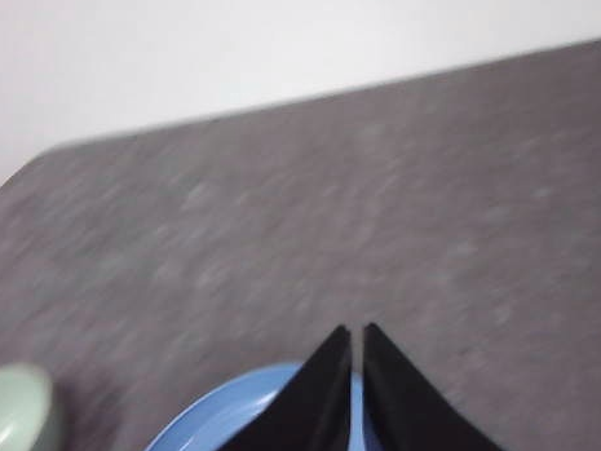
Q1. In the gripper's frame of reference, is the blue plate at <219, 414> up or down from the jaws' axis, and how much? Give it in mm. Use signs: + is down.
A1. 214

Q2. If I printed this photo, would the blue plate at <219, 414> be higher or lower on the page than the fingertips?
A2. lower

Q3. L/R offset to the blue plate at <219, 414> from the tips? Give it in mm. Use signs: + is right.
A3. -95

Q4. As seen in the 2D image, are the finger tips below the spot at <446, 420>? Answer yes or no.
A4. no

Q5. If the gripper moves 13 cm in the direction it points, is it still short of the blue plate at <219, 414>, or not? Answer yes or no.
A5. yes

